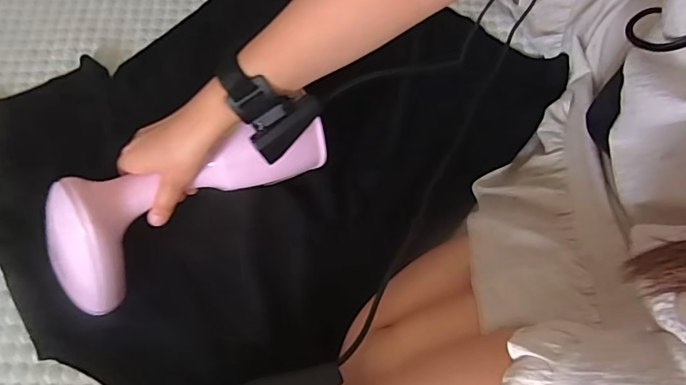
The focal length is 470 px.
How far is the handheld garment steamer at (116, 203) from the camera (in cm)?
47.3
